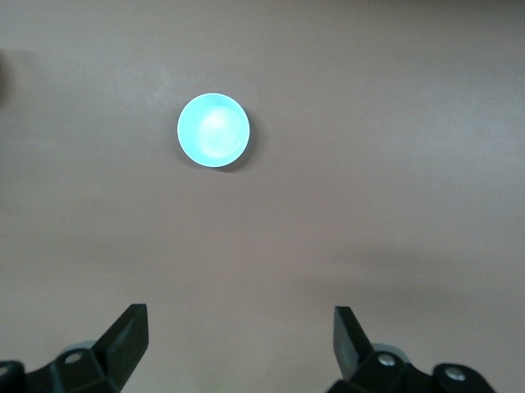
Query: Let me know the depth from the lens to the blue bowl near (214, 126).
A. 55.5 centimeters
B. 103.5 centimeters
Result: A
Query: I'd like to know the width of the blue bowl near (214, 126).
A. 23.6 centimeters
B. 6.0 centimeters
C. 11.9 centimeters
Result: C
